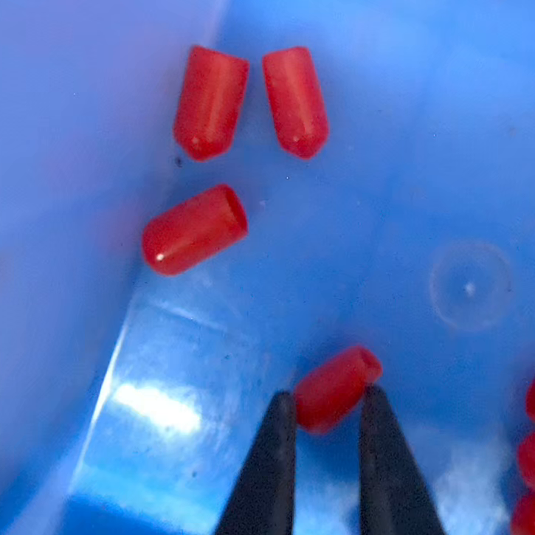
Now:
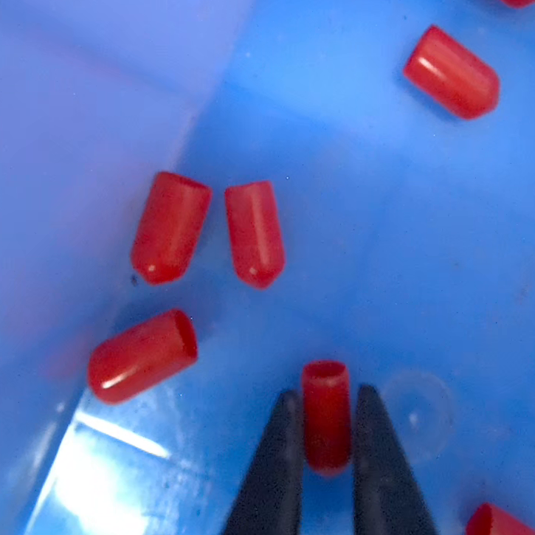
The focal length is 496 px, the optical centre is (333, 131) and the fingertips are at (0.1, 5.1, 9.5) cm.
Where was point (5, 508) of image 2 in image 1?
[69, 370]
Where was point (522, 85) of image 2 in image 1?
out of view
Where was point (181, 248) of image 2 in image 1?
[223, 122]
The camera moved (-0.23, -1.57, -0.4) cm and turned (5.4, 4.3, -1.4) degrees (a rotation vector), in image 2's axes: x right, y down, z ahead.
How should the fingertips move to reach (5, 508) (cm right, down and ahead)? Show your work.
In image 1: (69, 370)
Lens distortion: small, but non-square pixels can throw off triangulation
Depth: about 8.9 cm
Right of the camera: about -5.9 cm
Down from the camera: about 6.3 cm
From the fingertips = (right, down, depth) - fingertips = (-5.9, 6.3, 8.9) - (0.1, 5.1, 9.5) = (-6.0, 1.2, -0.6) cm
Would the fingertips close on that exact spot? no
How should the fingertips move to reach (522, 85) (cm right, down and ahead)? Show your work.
In image 1: out of view, so can't triangulate
Depth: about 10.6 cm
Right of the camera = (x - centre x) * depth / focal length = (522 - 333) * 10.6 / 496 = 4.0 cm
Down from the camera = (y - centre y) * depth / focal length = (85 - 131) * 10.6 / 496 = -1.0 cm
From the fingertips = (right, down, depth) - fingertips = (4.0, -1.0, 10.6) - (0.1, 5.1, 9.5) = (3.9, -6.1, 1.1) cm
Would the fingertips close on that exact spot? no
